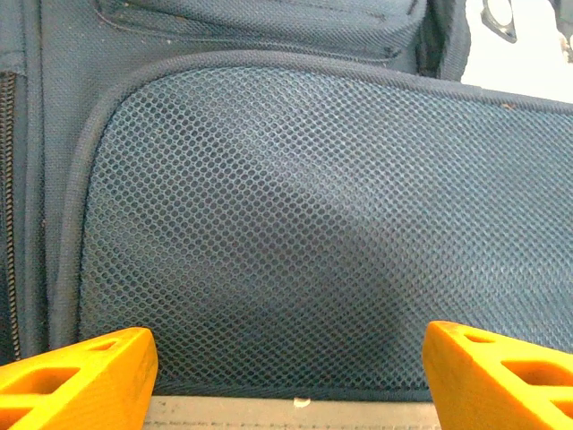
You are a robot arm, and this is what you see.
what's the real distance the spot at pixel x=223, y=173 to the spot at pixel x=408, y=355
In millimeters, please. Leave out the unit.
77
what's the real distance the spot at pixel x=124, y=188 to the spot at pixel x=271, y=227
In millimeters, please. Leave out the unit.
41
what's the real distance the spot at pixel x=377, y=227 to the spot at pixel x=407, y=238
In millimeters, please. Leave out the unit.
10
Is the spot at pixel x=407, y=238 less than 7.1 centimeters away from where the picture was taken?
Nope.
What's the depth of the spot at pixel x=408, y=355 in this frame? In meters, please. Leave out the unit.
0.10
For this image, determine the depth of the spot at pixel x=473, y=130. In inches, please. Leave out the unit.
4
